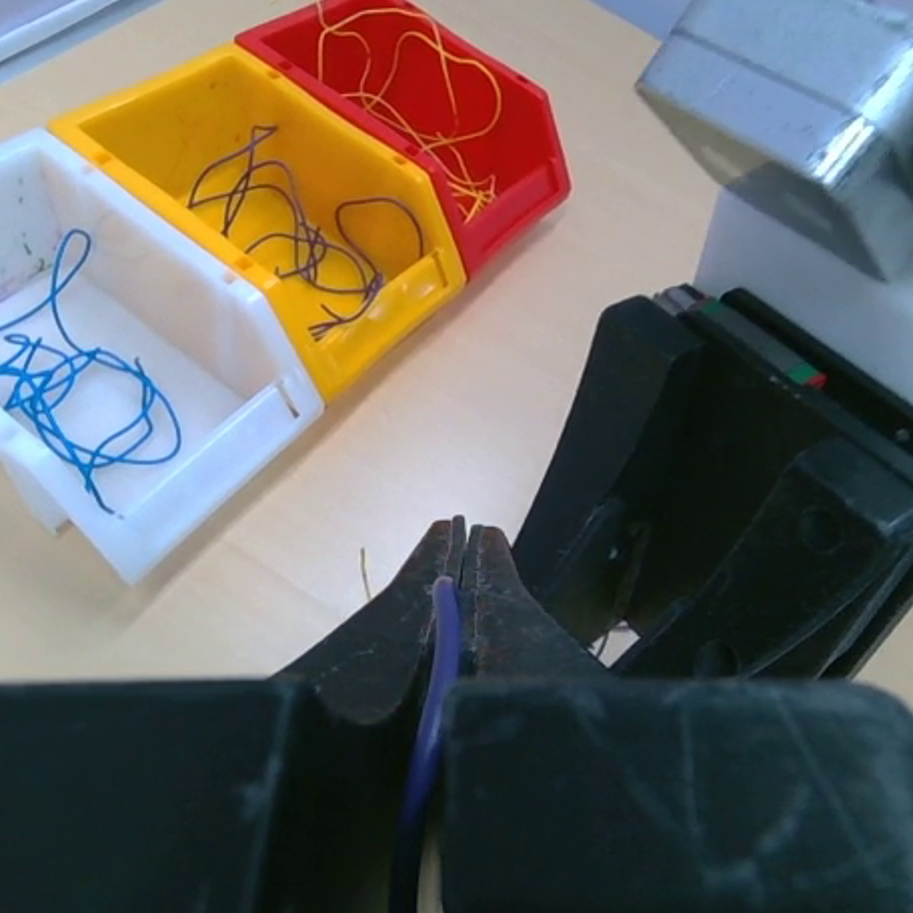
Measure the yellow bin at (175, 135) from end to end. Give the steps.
Physical size: about 18.1 cm
Endpoints: (163, 77), (415, 325)
Size in the image = sqrt((415 - 163)^2 + (325 - 77)^2) = 354 px
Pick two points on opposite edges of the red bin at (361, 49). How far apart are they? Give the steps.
Physical size: about 18.3 cm
Endpoints: (325, 0), (541, 217)
Size in the image = sqrt((541 - 325)^2 + (217 - 0)^2) = 306 px
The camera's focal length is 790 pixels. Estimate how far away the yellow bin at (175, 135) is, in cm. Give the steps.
Distance = focal length * physical size / size in the image = 790 * 18.1 / 354 = 40.4 cm
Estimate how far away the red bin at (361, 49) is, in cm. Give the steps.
Distance = focal length * physical size / size in the image = 790 * 18.3 / 306 = 47.2 cm
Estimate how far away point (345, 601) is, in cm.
36.6
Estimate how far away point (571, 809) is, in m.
0.03
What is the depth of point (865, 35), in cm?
10.4
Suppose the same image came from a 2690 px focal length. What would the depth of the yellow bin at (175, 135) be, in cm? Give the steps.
Distance = focal length * physical size / size in the image = 2690 * 18.1 / 354 = 137.5 cm
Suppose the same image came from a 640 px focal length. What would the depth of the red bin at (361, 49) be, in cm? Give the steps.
Distance = focal length * physical size / size in the image = 640 * 18.3 / 306 = 38.3 cm
